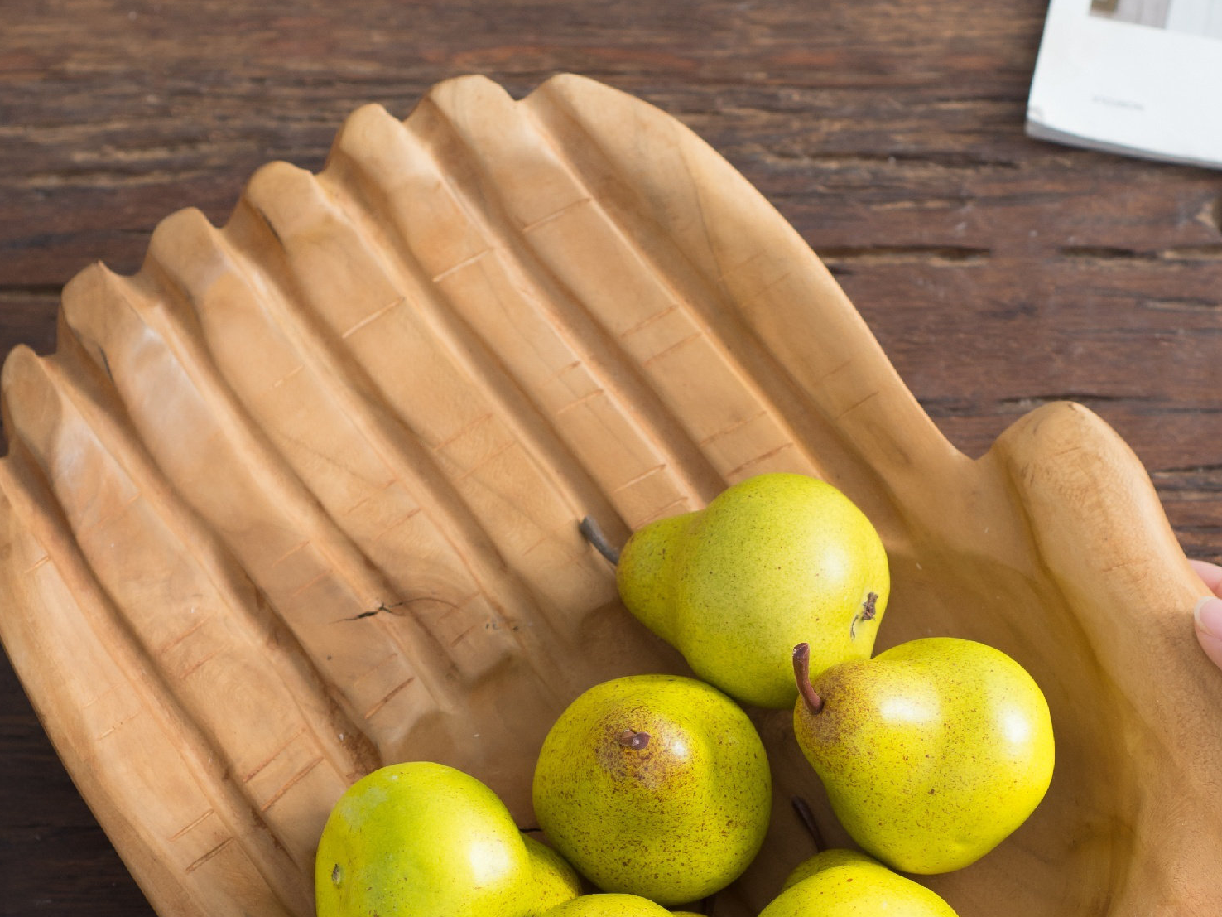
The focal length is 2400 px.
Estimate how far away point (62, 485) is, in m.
0.667
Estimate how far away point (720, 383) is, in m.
0.686
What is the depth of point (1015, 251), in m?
0.757
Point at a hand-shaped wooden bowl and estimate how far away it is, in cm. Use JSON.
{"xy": [453, 611], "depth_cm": 67.2}
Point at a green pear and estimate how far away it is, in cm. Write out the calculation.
Pixel: (761, 582)
Edges: (621, 594), (888, 571)
Span in the image = √((888 - 621)² + (594 - 571)²) = 268 px
Real span ≈ 7.0 cm
Distance = focal length × real span / span in the image = 2400 × 7.0 / 268 = 62.7 cm
